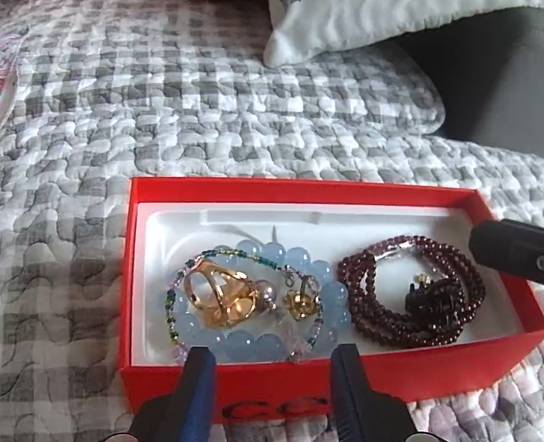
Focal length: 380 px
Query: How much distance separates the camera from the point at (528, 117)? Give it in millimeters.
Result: 413mm
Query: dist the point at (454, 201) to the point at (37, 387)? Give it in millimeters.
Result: 230mm
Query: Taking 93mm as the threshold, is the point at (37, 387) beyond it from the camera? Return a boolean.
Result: true
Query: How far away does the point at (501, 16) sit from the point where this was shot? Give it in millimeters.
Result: 371mm
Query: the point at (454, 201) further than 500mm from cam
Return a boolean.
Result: false
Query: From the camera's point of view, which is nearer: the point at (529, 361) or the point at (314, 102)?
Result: the point at (529, 361)
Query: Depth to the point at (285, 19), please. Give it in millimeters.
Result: 412mm
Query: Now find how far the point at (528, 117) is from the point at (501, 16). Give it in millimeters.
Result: 110mm
